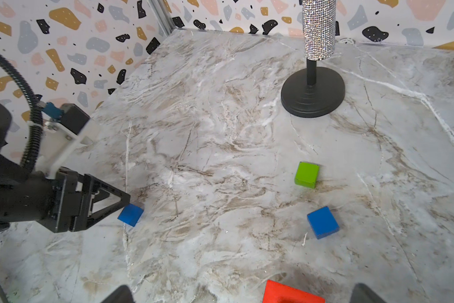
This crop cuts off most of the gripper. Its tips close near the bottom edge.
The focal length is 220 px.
how far ahead along the gripper direction is the black round-based stand @ (312, 92)
The black round-based stand @ (312, 92) is 35.0 cm ahead.
Operator question: how far should I jog the arm left/right and up/down to center on the black round-based stand @ (312, 92)?
13.0 cm to the right and 2.2 cm up in the gripper's frame.
Is the blue cube @ (321, 219) at a distance of less than 10 cm from the tips of the gripper fingers? (Y/N)
N
How far must the arm move sideways so the gripper is aligned with the green cube @ (305, 178)?
9.5 cm to the right.
Question for the scene: gripper goes 54 cm ahead in its facing direction — is the green cube @ (305, 178) still beyond it? (Y/N)
N
